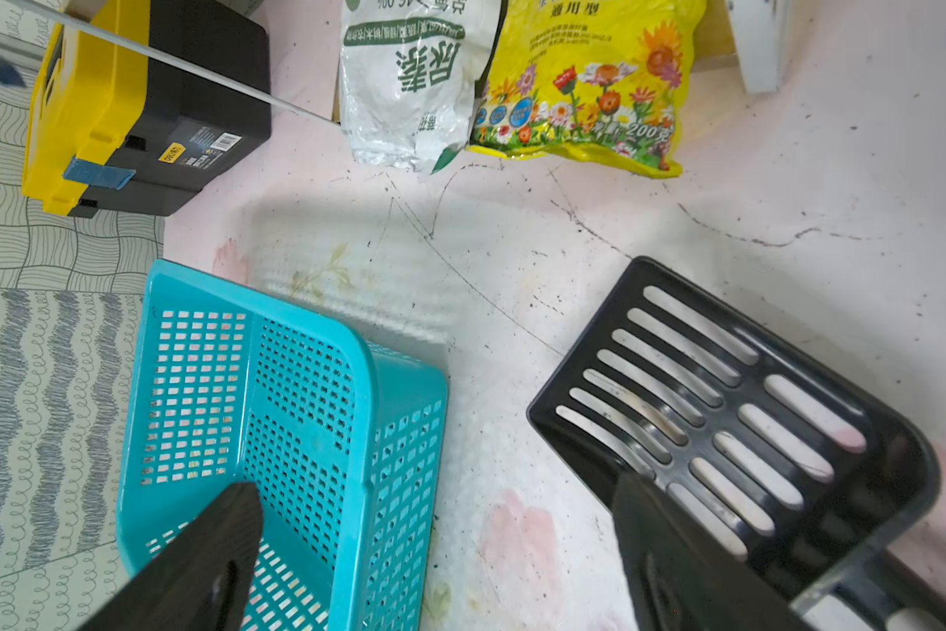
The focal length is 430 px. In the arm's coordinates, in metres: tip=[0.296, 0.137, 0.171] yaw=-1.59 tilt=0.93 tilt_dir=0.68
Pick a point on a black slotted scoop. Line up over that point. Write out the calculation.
Black slotted scoop: at (678, 397)
Spot straight below the gripper: (639, 420)
Gap right in the image ≈ 0.018 m
Gap up in the image ≈ 0.010 m
Image right, in the arm's axes = (cos(yaw), sin(yaw)) = (cos(-1.59), sin(-1.59)) = (-0.019, -1.000)
Image up, in the arm's axes = (-sin(yaw), cos(yaw)) = (1.000, -0.019)
Move = gap right × image right + gap up × image up = 0.018 × (-0.019, -1.000) + 0.010 × (1.000, -0.019) = (0.010, -0.018) m
Goal = tip + move = (0.296, 0.137) + (0.010, -0.018) = (0.306, 0.119) m
Length of the move = √(0.010² + (-0.018)²) = 0.021 m
Lined up already (within 0.02 m)? 0.021 ≥ 0.02, so no
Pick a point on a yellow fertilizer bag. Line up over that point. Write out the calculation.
Yellow fertilizer bag: at (585, 95)
Spot straight below the gripper: (639, 420)
Gap right in the image ≈ 0.009 m (measured parallel to the ground, though from here the point appears left of the landing spot)
Gap up in the image ≈ 0.127 m
Image right, in the arm's axes = (cos(yaw), sin(yaw)) = (cos(-1.59), sin(-1.59)) = (-0.019, -1.000)
Image up, in the arm's axes = (-sin(yaw), cos(yaw)) = (1.000, -0.019)
Move = gap right × image right + gap up × image up = 0.009 × (-0.019, -1.000) + 0.127 × (1.000, -0.019) = (0.127, -0.011) m
Goal = tip + move = (0.296, 0.137) + (0.127, -0.011) = (0.423, 0.126) m
Length of the move = √(0.127² + (-0.011)²) = 0.127 m
Lined up already (within 0.02 m)? 0.127 ≥ 0.02, so no
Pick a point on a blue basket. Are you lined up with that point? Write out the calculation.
Blue basket: at (267, 400)
Spot straight below the gripper: (639, 420)
Gap right in the image ≈ -0.375 m
Gap up in the image ≈ -0.020 m (measured parallel to the ground, though from here the point appears above the landing spot)
Image right, in the arm's axes = (cos(yaw), sin(yaw)) = (cos(-1.59), sin(-1.59)) = (-0.019, -1.000)
Image up, in the arm's axes = (-sin(yaw), cos(yaw)) = (1.000, -0.019)
Move = gap right × image right + gap up × image up = -0.375 × (-0.019, -1.000) + (-0.020) × (1.000, -0.019) = (-0.013, 0.375) m
Goal = tip + move = (0.296, 0.137) + (-0.013, 0.375) = (0.283, 0.512) m
Length of the move = √((-0.013)² + 0.375²) = 0.375 m
Lined up (within 0.02 m)? 0.375 ≥ 0.02, so no
